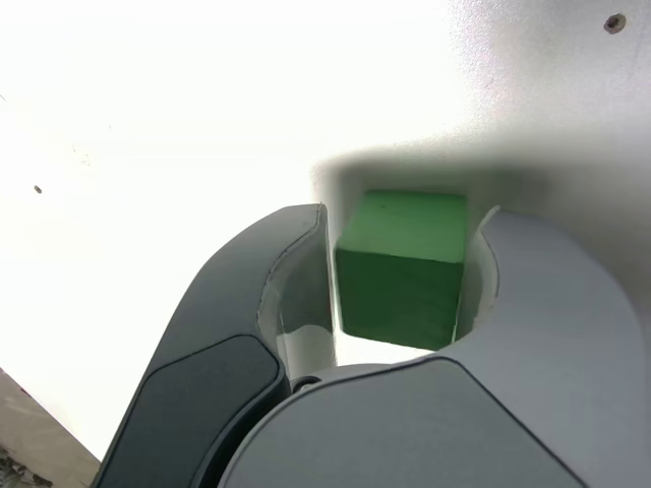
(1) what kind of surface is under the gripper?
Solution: a smooth white surface
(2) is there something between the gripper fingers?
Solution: yes, a block
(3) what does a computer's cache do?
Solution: It keeps recently or often used data close by so it can be read faster.
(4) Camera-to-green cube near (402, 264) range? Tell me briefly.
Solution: It's roughly 11.1 cm from the lens.
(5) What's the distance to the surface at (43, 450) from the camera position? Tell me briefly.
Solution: I'd say 319.0 cm.
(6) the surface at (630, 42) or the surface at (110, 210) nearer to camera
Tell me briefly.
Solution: The surface at (630, 42).
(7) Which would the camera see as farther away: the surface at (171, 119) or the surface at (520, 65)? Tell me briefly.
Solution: That would be the surface at (171, 119).
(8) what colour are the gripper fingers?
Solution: grey
